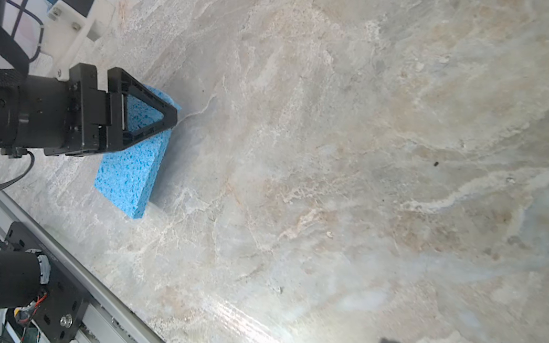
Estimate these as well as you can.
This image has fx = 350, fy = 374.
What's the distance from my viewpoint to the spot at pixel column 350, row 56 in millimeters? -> 315
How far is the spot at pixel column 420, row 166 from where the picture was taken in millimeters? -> 276
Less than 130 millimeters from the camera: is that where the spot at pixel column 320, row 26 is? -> nope
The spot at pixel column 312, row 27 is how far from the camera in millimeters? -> 337
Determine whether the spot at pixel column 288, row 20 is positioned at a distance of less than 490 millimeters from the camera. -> yep
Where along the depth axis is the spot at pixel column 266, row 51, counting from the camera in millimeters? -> 352
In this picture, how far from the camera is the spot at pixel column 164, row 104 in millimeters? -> 331
